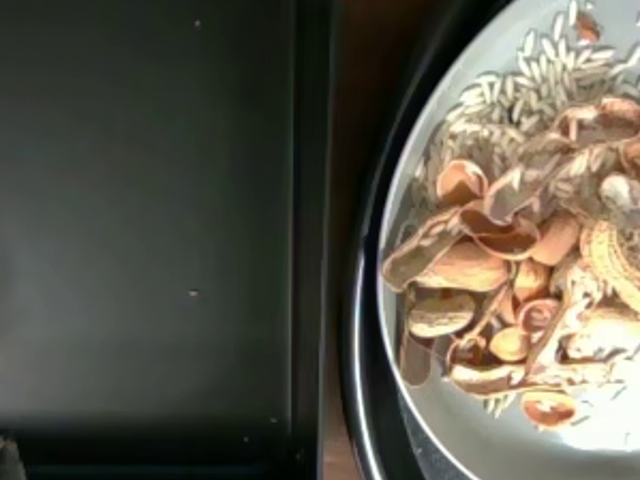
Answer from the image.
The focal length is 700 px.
[request] Measure how much further back the surface at (142, 468) is relative to the surface at (50, 63).
[reply] 4.4 cm
[request] Measure how much further back the surface at (501, 408) is relative to the surface at (493, 52).
[reply] 3.9 cm
[request] Camera-wise, the surface at (95, 341) or the surface at (611, 277), which is closer?
[reply] The surface at (611, 277)
[request] Depth estimate for the surface at (283, 208), please.
[reply] 20.1 cm
[request] What is the distance between the surface at (493, 52) and the black rectangular tray near (3, 153), measured point to point?
[reply] 13.5 cm
[request] How far does the black rectangular tray near (3, 153) lie from the point of view of this shot?
[reply] 19.6 cm
